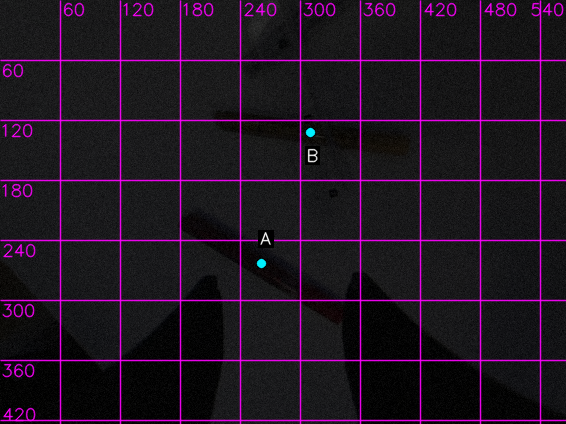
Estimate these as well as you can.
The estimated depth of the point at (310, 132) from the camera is 28.3 centimetres.
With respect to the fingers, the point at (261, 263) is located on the left.
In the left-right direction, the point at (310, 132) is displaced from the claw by 2.2 centimetres right.
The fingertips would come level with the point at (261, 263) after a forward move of 15.1 centimetres.
